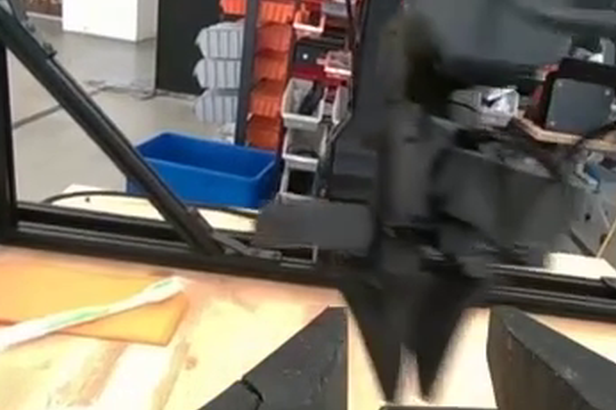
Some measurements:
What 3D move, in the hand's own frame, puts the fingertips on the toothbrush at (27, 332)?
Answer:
left: 0.275m / down: 0.179m / forward: 0.300m
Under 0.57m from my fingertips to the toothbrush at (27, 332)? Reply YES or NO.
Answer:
YES
